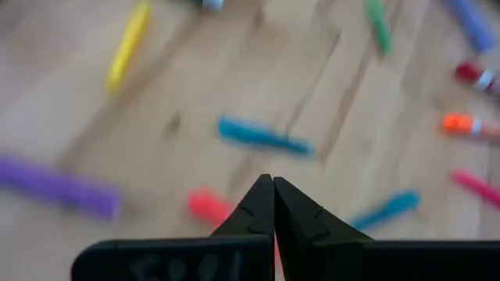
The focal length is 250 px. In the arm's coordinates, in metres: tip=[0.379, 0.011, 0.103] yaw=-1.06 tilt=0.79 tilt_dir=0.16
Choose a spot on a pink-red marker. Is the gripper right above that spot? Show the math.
Pink-red marker: at (205, 208)
Where the gripper would land: (227, 210)
Offset right in the picture ~ -0.018 m
Offset up in the picture ~ 0.000 m
Picture right, in the arm's axes = (cos(yaw), sin(yaw)) = (cos(-1.06), sin(-1.06)) = (0.489, -0.872)
Picture up, in the arm's axes = (-sin(yaw), cos(yaw)) = (0.872, 0.489)
Move = offset right * picture right + offset up * picture up = -0.018 * (0.489, -0.872) + 0.000 * (0.872, 0.489) = (-0.009, 0.016) m
Goal = tip + move = (0.379, 0.011) + (-0.009, 0.016) = (0.370, 0.027) m
Distance to move = sqrt((-0.009)**2 + 0.016**2) = 0.018 m
Lined up (within 0.02 m)? 0.018 < 0.02, so yes
